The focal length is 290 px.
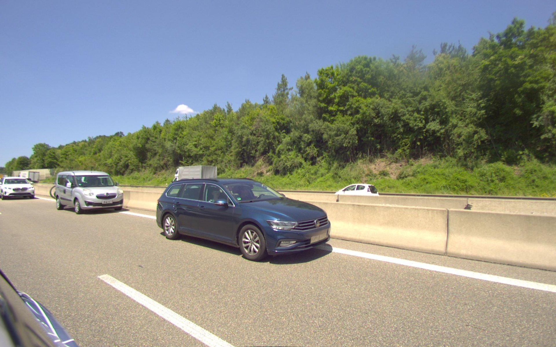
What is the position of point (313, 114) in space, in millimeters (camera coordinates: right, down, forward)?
(6047, -8644, 44328)

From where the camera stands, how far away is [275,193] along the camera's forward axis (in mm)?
6675

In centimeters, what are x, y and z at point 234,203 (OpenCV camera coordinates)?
(-75, 57, 554)

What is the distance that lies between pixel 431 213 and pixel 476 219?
28.5 inches

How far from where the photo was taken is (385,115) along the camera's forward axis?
35.9 metres

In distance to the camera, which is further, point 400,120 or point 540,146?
point 400,120

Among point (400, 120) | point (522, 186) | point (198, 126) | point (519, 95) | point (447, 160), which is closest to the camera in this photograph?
point (522, 186)

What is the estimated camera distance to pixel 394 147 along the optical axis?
36185mm

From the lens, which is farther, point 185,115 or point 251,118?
point 185,115

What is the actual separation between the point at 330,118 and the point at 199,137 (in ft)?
110

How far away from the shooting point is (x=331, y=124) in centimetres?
4231

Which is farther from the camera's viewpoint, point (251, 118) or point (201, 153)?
point (201, 153)

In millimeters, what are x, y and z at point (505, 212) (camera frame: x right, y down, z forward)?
(4764, 807, 5937)

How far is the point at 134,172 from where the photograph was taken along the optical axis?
262ft

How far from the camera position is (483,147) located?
29.7 m

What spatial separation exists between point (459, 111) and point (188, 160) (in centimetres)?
5082

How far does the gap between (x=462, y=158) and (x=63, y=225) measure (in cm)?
3422

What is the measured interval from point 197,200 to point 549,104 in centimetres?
3262

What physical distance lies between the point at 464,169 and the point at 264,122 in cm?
2848

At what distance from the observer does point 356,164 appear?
37.1 meters

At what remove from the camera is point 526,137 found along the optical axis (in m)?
27.9

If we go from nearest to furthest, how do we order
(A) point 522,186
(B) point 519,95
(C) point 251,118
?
(A) point 522,186 → (B) point 519,95 → (C) point 251,118

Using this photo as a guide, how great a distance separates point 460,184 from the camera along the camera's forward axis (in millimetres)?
26882
